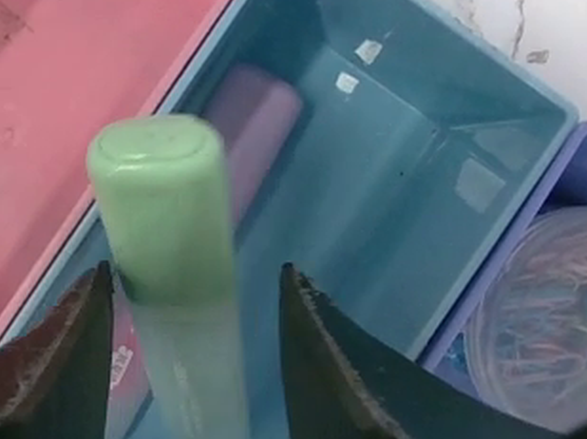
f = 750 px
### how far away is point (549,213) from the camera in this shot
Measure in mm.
roughly 183 mm

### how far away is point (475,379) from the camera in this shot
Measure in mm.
roughly 184 mm

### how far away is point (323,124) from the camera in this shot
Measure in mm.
roughly 223 mm

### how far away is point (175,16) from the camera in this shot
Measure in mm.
roughly 214 mm

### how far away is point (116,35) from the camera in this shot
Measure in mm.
roughly 212 mm

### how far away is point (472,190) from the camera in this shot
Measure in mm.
roughly 190 mm

